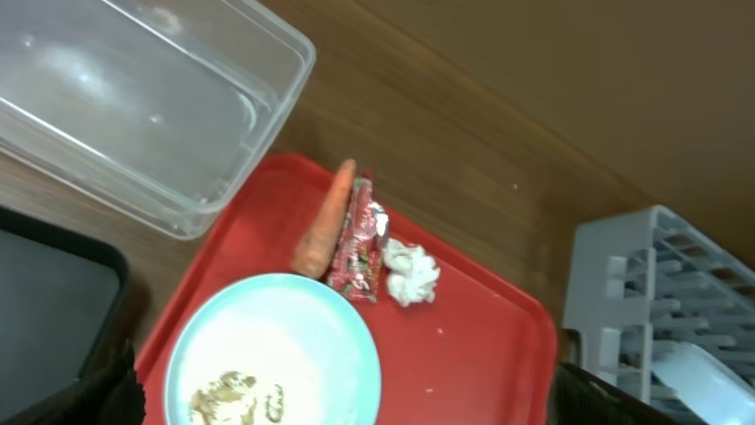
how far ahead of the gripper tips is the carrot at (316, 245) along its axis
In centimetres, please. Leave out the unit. 27.4
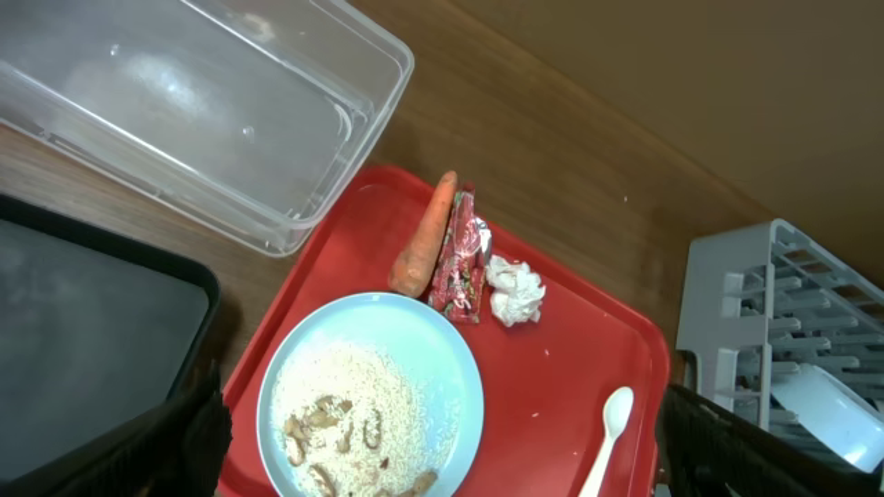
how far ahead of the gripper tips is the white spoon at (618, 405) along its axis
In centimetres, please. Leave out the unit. 27.3
